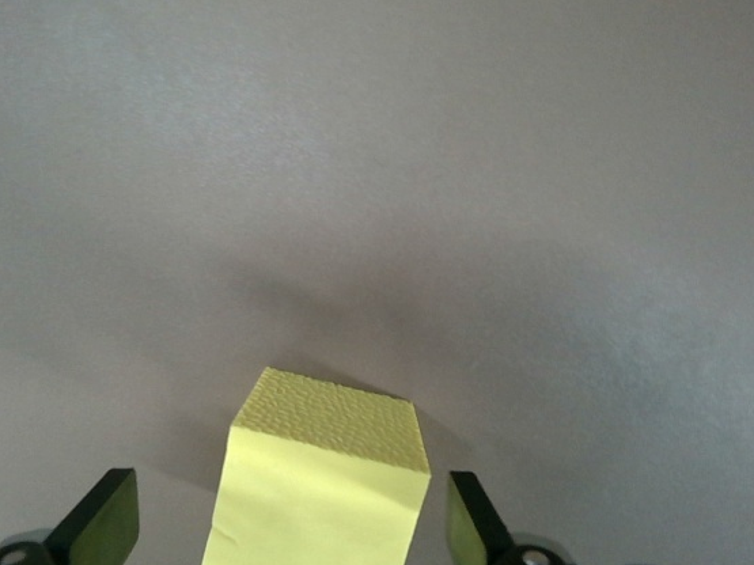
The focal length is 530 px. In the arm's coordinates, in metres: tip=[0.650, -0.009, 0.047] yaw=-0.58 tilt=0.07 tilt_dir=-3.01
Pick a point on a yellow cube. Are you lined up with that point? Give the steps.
Yellow cube: at (314, 512)
Going straight down, the gripper lands at: (291, 500)
Gap right in the picture ~ 0.007 m
Gap up in the picture ~ 0.000 m
Picture right, in the arm's axes = (cos(yaw), sin(yaw)) = (cos(-0.58), sin(-0.58)) = (0.836, -0.548)
Picture up, in the arm's axes = (-sin(yaw), cos(yaw)) = (0.548, 0.836)
Move = gap right * picture right + gap up * picture up = 0.007 * (0.836, -0.548) + 0.000 * (0.548, 0.836) = (0.006, -0.004) m
New position = tip + move = (0.650, -0.009) + (0.006, -0.004) = (0.656, -0.013) m
Distance to move = sqrt(0.006**2 + (-0.004)**2) = 0.007 m
Lined up (within 0.02 m)? 0.007 < 0.02, so yes
